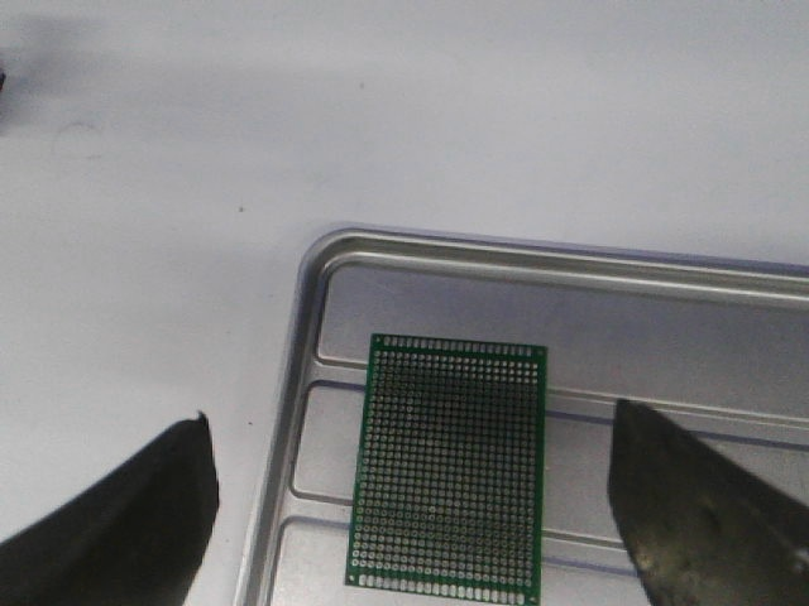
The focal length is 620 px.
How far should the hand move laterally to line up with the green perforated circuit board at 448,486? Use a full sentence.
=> The left/right gap between the gripper fingers and the green perforated circuit board measures 0.012 metres to the right.
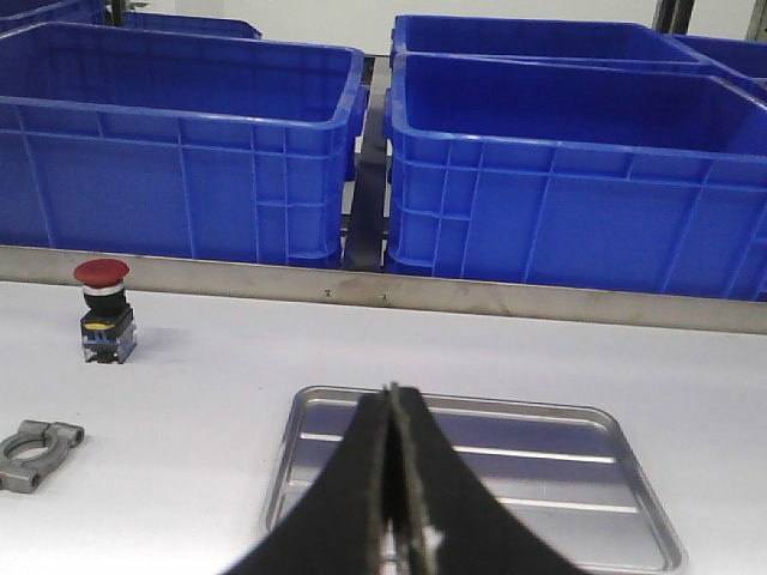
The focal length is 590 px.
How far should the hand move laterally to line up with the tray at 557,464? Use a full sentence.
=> The left/right gap between the gripper fingers and the tray at 557,464 measures 0.114 metres to the right.
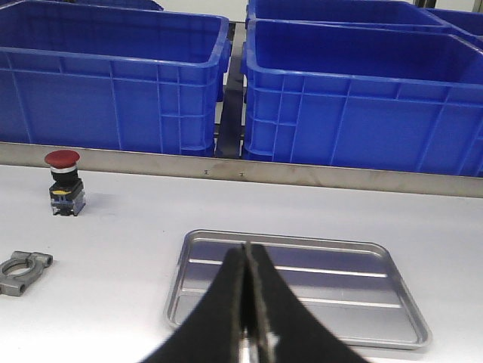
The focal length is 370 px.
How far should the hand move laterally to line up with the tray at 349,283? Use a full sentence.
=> The left/right gap between the gripper fingers and the tray measures 0.111 metres to the right.
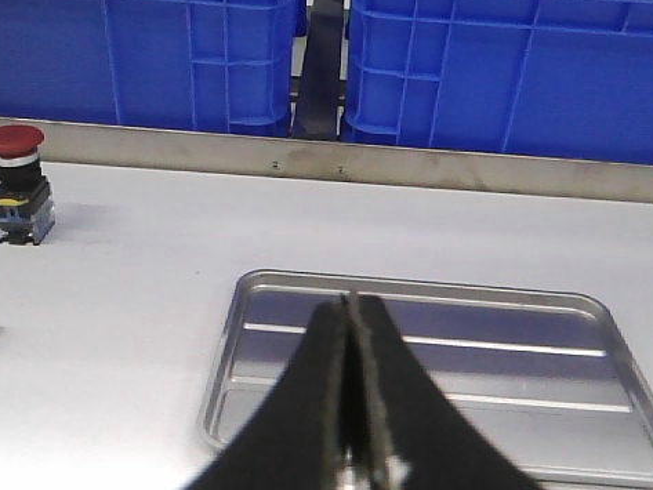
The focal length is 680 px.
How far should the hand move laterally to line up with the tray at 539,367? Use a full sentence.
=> The left/right gap between the gripper fingers and the tray at 539,367 measures 0.111 metres to the right.
